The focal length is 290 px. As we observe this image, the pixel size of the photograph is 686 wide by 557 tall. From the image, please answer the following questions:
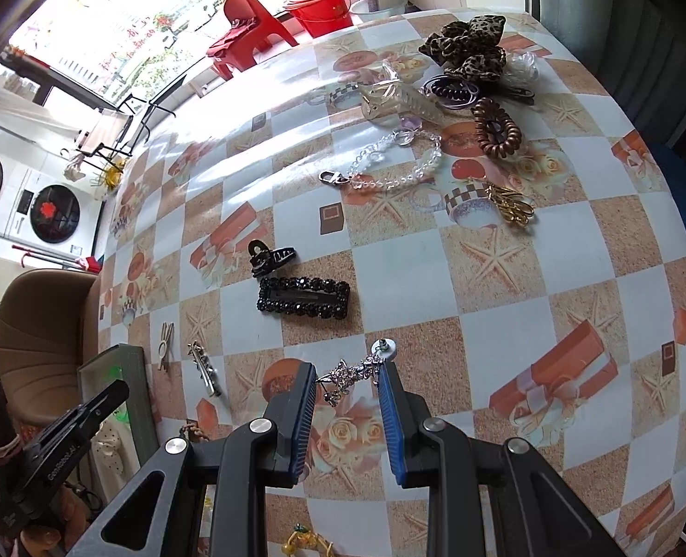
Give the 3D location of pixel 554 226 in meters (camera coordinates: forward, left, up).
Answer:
(0.165, -0.155, 0.042)

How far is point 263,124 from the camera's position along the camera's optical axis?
0.29 metres

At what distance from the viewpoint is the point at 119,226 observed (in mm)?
387

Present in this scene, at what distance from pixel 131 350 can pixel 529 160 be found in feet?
1.50

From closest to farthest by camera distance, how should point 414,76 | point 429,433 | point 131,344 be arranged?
point 429,433 → point 414,76 → point 131,344

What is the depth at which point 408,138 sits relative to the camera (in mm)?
223

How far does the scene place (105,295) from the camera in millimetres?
362

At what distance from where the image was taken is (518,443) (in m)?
0.06

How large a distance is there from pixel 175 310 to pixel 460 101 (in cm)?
36.2

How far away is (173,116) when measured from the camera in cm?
159.8

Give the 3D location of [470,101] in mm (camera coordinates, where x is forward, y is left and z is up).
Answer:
(201, -113, 161)

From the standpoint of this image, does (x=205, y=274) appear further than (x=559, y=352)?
Yes

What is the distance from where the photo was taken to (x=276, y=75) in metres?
0.31

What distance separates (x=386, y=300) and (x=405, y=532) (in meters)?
0.18

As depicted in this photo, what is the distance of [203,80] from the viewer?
4.710 feet

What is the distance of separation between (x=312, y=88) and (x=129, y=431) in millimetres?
500

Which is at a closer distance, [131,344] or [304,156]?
[304,156]

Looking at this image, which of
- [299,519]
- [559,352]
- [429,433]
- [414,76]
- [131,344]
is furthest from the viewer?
[131,344]

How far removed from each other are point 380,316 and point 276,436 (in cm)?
13.6

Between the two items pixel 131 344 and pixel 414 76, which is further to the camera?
pixel 131 344

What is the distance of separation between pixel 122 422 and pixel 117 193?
1.417 ft

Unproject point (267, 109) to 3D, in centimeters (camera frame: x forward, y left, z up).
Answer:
(29.6, 9.2, 20.9)

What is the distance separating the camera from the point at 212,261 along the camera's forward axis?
26.8cm
